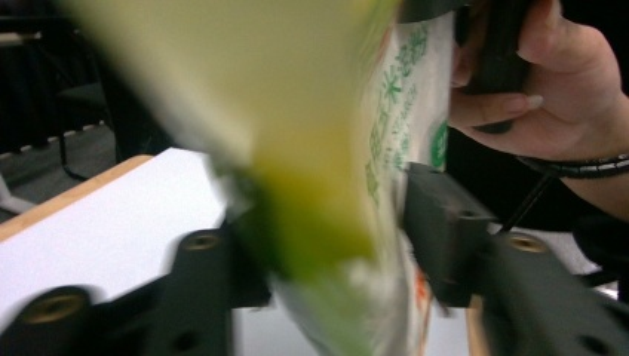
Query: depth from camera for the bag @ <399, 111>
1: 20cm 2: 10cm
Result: 2: 10cm
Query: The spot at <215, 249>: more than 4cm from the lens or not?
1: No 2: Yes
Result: 2: Yes
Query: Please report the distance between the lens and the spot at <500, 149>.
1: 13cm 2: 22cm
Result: 2: 22cm
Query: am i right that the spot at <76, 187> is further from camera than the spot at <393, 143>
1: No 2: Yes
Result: 2: Yes
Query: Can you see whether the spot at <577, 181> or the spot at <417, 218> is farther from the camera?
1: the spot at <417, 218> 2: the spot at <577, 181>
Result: 2: the spot at <577, 181>
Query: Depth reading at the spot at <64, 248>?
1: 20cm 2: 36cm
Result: 2: 36cm
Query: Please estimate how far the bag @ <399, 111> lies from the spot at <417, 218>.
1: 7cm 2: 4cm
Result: 2: 4cm
